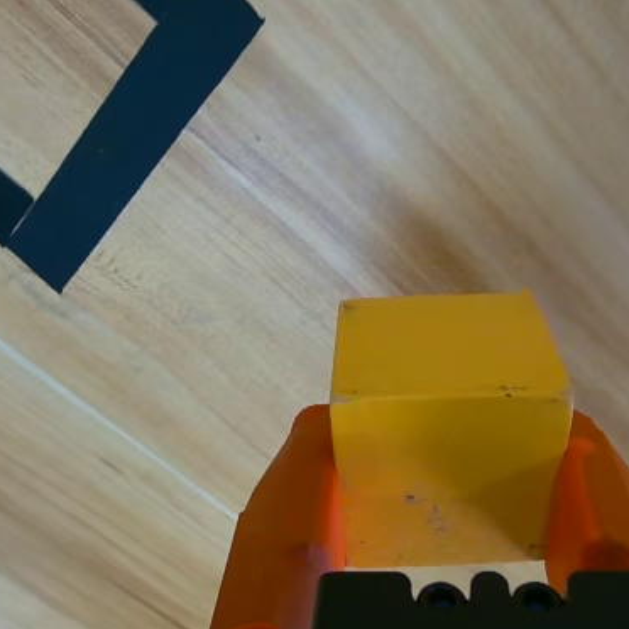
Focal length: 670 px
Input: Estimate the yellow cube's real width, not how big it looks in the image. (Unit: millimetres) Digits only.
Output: 42
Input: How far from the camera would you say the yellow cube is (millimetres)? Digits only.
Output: 117
